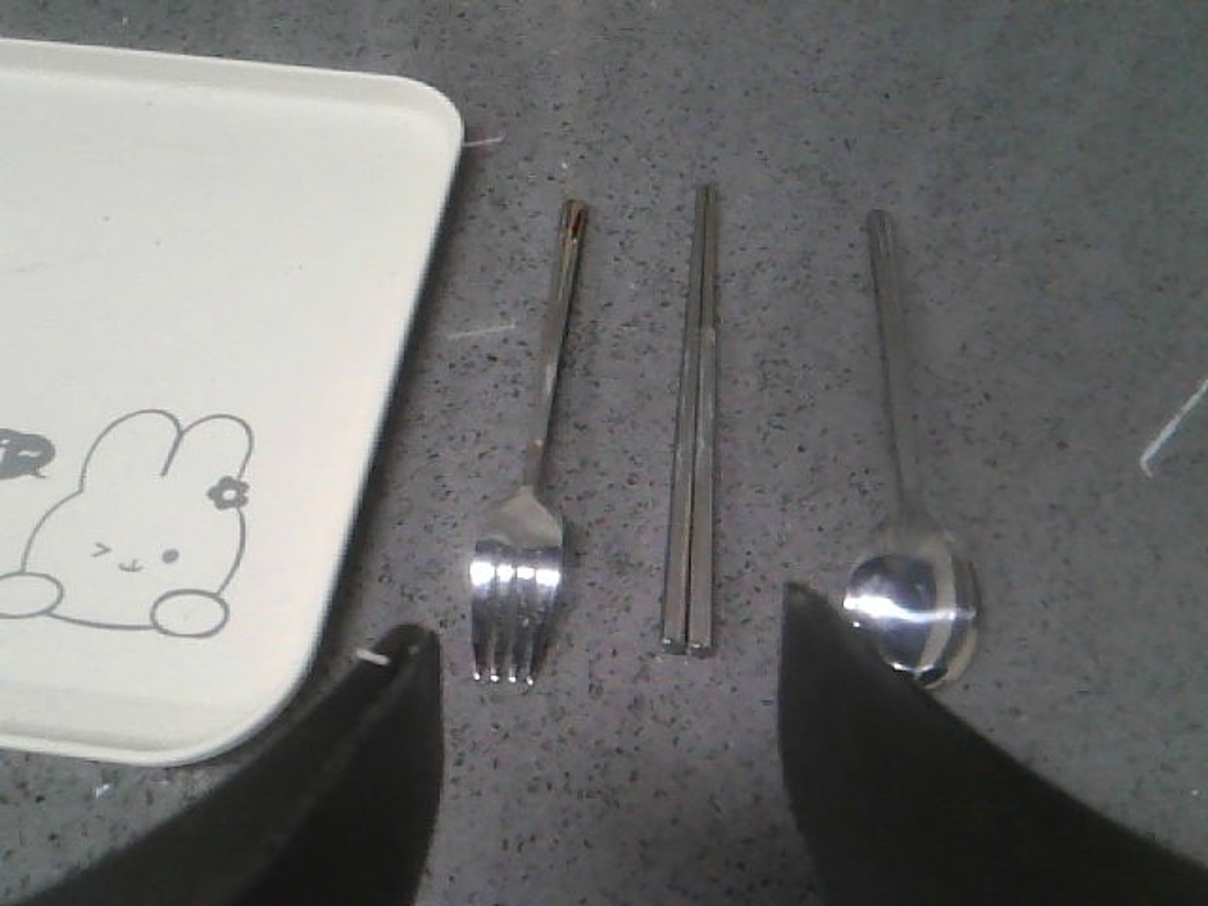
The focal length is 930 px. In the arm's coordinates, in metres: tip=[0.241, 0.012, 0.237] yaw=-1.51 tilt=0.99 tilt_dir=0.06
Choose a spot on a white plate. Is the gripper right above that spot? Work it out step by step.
White plate: at (219, 225)
Where the gripper would land: (629, 891)
Error right in the image: about -0.140 m
Error up in the image: about 0.217 m
Image right, in the arm's axes = (cos(yaw), sin(yaw)) = (cos(-1.51), sin(-1.51)) = (0.061, -0.998)
Image up, in the arm's axes = (-sin(yaw), cos(yaw)) = (0.998, 0.061)
Move = error right * image right + error up * image up = -0.140 * (0.061, -0.998) + 0.217 * (0.998, 0.061) = (0.208, 0.153) m
New position = tip + move = (0.241, 0.012) + (0.208, 0.153) = (0.449, 0.165) m
Length of the move = sqrt(0.208^2 + 0.153^2) = 0.258 m
Lined up (within 0.02 m)? 0.258 >= 0.02, so no
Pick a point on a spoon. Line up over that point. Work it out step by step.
Spoon: at (912, 593)
Where the gripper would land: (629, 891)
Error right in the image: about 0.083 m
Error up in the image: about 0.076 m
Image right, in the arm's axes = (cos(yaw), sin(yaw)) = (cos(-1.51), sin(-1.51)) = (0.061, -0.998)
Image up, in the arm's axes = (-sin(yaw), cos(yaw)) = (0.998, 0.061)
Move = error right * image right + error up * image up = 0.083 * (0.061, -0.998) + 0.076 * (0.998, 0.061) = (0.081, -0.078) m
New position = tip + move = (0.241, 0.012) + (0.081, -0.078) = (0.322, -0.066) m
Length of the move = sqrt(0.081^2 + (-0.078)^2) = 0.112 m
Already lined up (within 0.02 m)? 0.112 >= 0.02, so no
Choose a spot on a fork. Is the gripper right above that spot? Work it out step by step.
Fork: at (518, 548)
Where the gripper would land: (629, 891)
Error right in the image: about -0.029 m
Error up in the image: about 0.088 m
Image right, in the arm's axes = (cos(yaw), sin(yaw)) = (cos(-1.51), sin(-1.51)) = (0.061, -0.998)
Image up, in the arm's axes = (-sin(yaw), cos(yaw)) = (0.998, 0.061)
Move = error right * image right + error up * image up = -0.029 * (0.061, -0.998) + 0.088 * (0.998, 0.061) = (0.086, 0.034) m
New position = tip + move = (0.241, 0.012) + (0.086, 0.034) = (0.327, 0.046) m
Length of the move = sqrt(0.086^2 + 0.034^2) = 0.092 m
Lined up (within 0.02 m)? 0.092 >= 0.02, so no
